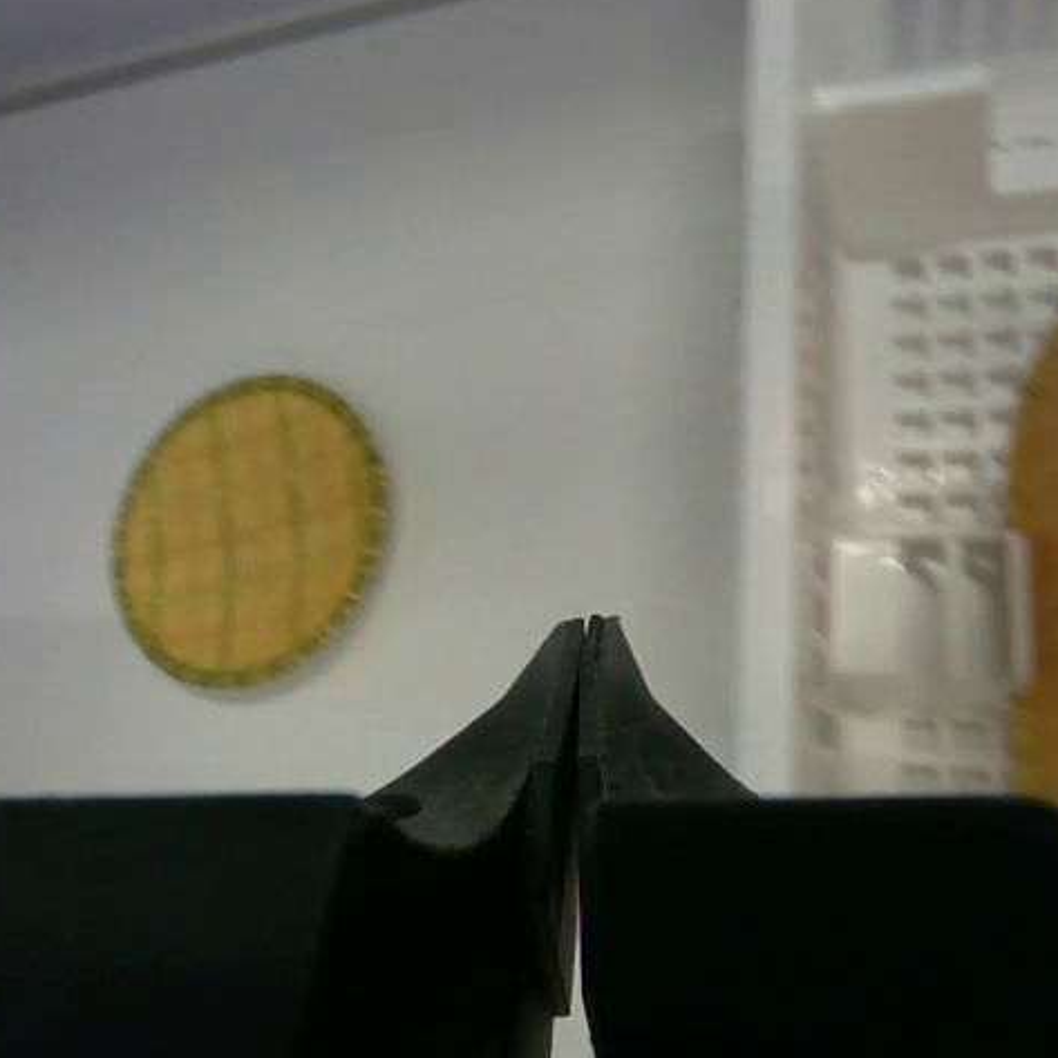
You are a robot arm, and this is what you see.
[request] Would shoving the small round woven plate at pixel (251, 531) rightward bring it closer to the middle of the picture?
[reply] yes
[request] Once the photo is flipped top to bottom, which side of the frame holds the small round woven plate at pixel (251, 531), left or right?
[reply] left
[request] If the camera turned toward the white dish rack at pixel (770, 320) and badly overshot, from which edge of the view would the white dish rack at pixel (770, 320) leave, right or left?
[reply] left
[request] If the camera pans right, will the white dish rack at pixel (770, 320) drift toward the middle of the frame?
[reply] yes
